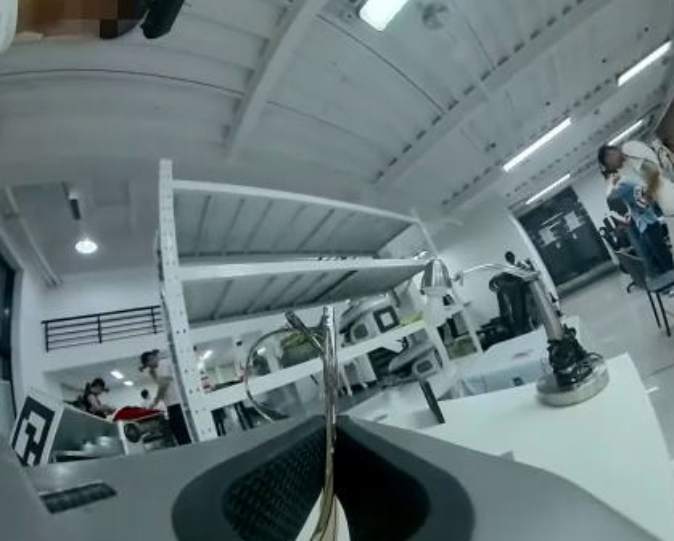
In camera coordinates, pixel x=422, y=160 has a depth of 2.82 m.
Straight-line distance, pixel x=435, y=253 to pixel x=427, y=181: 2.05 m.
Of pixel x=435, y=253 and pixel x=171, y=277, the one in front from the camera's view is pixel x=171, y=277.
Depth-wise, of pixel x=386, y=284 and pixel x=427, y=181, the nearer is pixel x=386, y=284.
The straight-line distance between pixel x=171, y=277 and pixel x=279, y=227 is 0.86 m.
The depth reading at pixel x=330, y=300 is 1.83 m.
